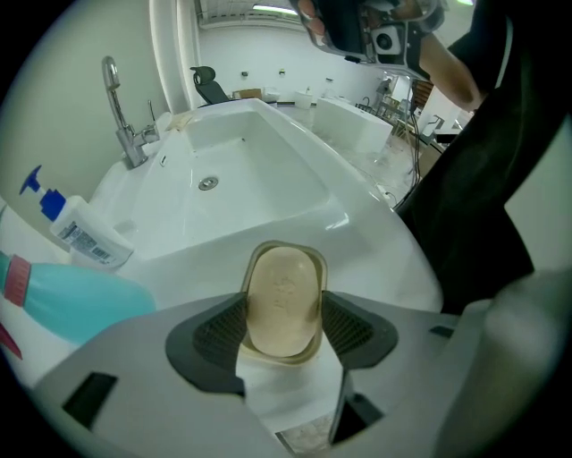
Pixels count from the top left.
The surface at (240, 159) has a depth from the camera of 0.460 m.
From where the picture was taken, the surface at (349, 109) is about 1.562 m away.
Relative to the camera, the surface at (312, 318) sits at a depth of 0.087 m.
